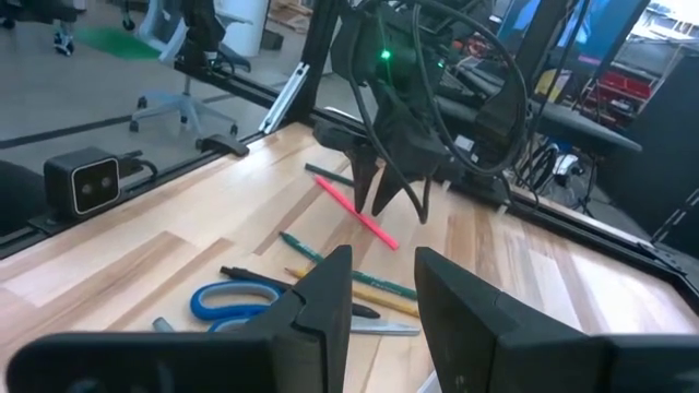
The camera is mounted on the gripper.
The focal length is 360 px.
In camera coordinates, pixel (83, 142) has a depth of 185.4 cm.
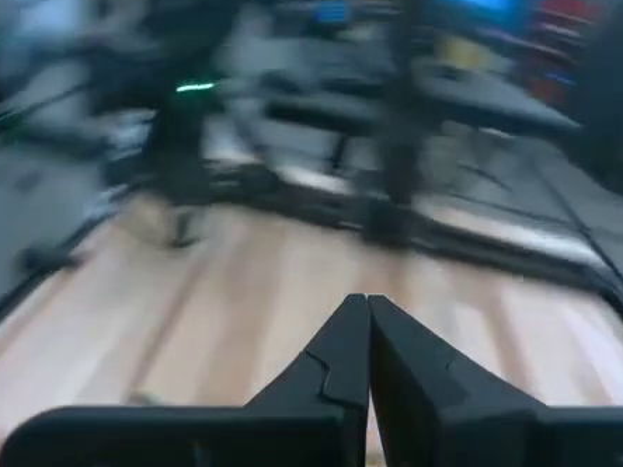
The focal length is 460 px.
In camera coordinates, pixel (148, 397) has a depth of 38.2 cm.
